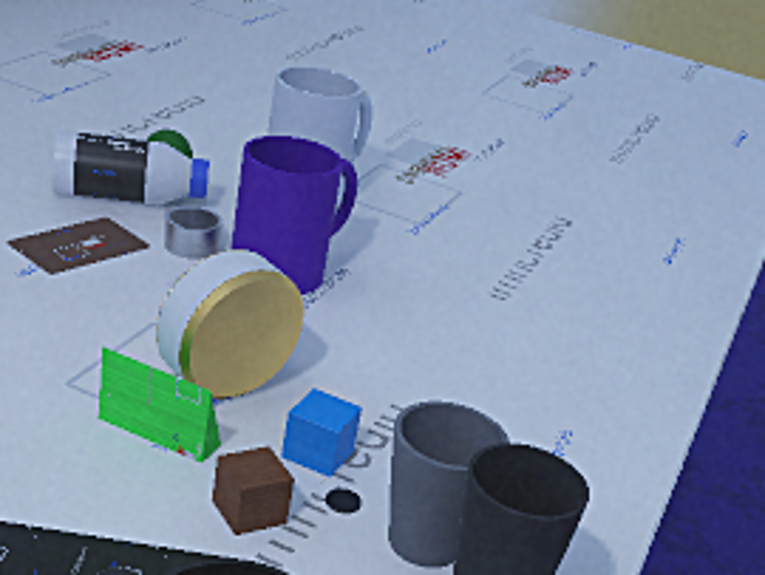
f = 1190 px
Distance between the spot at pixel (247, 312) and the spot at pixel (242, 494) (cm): 12.7
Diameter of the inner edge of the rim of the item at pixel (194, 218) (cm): 3.6
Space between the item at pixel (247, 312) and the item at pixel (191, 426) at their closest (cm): 2.2
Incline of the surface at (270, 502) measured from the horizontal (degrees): 90
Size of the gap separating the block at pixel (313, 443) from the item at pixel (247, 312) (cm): 4.3
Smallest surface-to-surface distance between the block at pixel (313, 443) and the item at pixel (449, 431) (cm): 4.4
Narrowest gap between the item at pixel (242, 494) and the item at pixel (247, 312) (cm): 7.7
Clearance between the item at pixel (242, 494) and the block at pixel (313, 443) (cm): 3.2
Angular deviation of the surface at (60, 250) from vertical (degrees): 90
